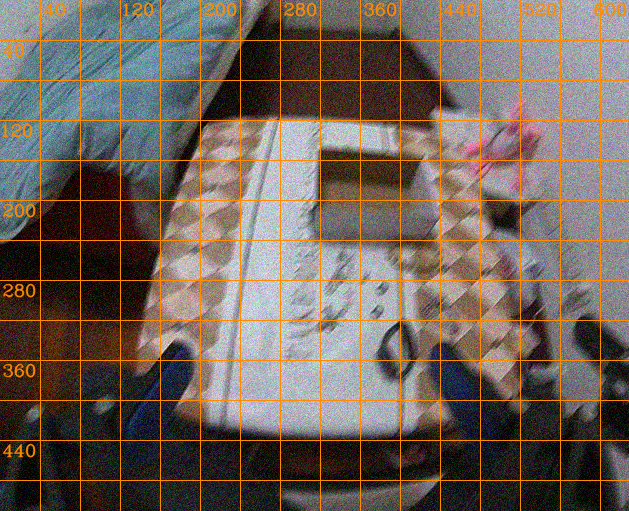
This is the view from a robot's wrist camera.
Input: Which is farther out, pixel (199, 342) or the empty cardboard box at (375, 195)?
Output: empty cardboard box at (375, 195)
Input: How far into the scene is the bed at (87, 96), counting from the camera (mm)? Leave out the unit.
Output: 361
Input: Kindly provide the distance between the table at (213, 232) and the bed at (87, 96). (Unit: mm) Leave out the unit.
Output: 399
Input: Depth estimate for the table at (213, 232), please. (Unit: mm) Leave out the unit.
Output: 427
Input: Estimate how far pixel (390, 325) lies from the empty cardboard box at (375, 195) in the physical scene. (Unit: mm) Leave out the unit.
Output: 218
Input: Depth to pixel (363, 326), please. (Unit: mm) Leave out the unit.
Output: 371
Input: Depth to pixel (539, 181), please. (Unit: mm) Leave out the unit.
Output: 755
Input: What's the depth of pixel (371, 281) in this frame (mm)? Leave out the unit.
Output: 402
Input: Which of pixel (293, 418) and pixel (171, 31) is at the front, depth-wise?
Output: pixel (293, 418)
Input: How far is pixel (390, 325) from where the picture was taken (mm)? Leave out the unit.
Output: 374
